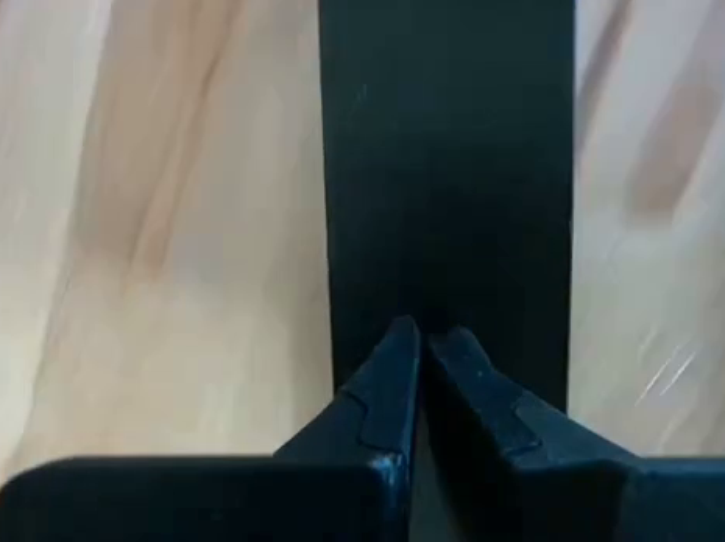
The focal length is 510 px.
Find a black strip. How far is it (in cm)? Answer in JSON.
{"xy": [446, 55], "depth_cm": 10.7}
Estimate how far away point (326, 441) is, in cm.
6.1
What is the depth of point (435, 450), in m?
0.09
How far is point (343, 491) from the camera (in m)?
0.04
